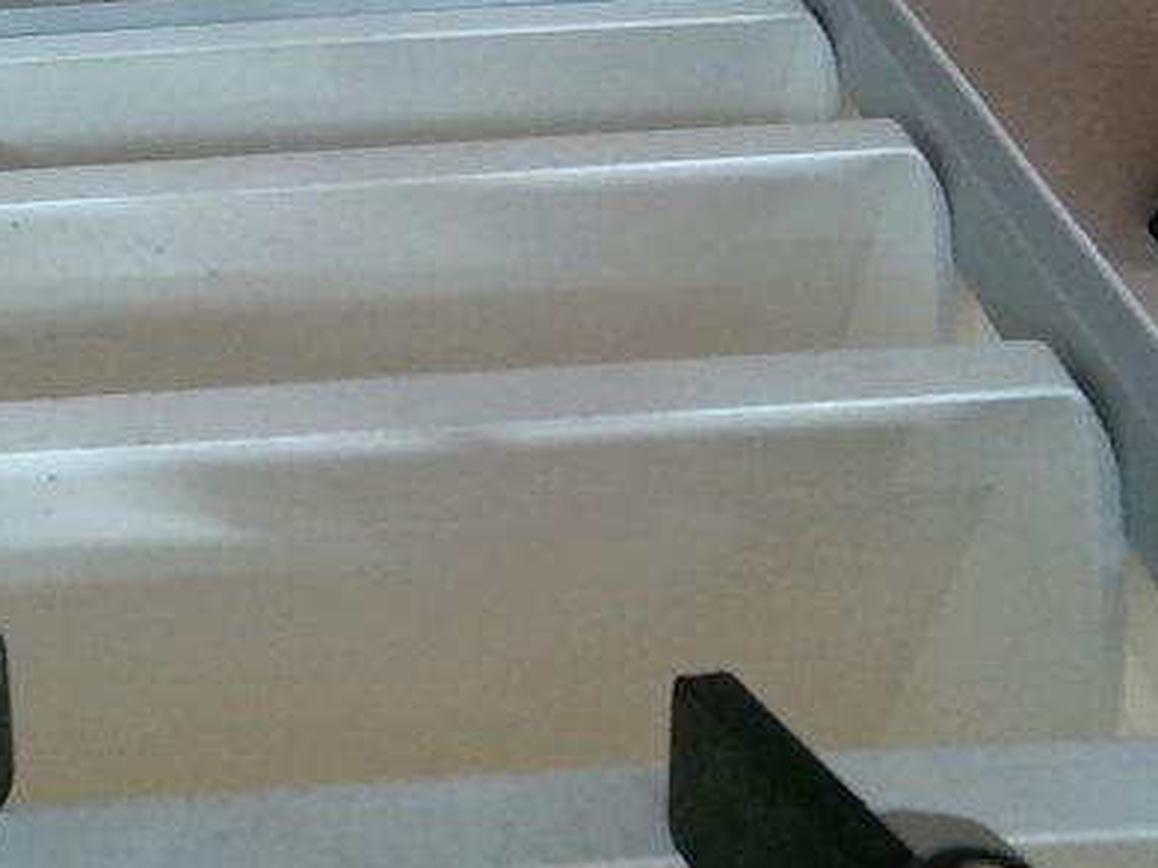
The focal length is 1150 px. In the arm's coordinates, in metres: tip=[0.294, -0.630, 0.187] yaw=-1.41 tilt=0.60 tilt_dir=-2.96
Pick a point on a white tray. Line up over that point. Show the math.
White tray: at (416, 259)
Going straight down, the gripper lands at: (349, 704)
Gap right in the image ≈ 0.012 m
Gap up in the image ≈ -0.001 m
Image right, in the arm's axes = (cos(yaw), sin(yaw)) = (cos(-1.41), sin(-1.41)) = (0.160, -0.987)
Image up, in the arm's axes = (-sin(yaw), cos(yaw)) = (0.987, 0.160)
Move = gap right * image right + gap up * image up = 0.012 * (0.160, -0.987) + (-0.001) * (0.987, 0.160) = (0.001, -0.012) m
Goal = tip + move = (0.294, -0.630) + (0.001, -0.012) = (0.295, -0.642) m
Length of the move = sqrt(0.001^2 + (-0.012)^2) = 0.012 m
Lined up before the move (within 0.02 m)? 0.012 < 0.02, so yes
